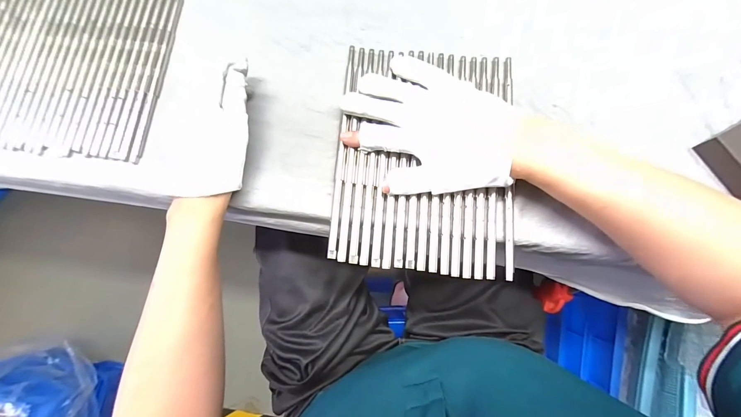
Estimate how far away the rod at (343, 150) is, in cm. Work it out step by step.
Opposite edges: (356, 50), (336, 260)
True span ≈ 20.3 cm
Apparent span = √((356 − 336)² + (260 − 50)²) = 211 px
Focal length ≈ 330 px
Distance = focal length × true span / apparent span = 330 × 20.3 / 211 = 31.7 cm
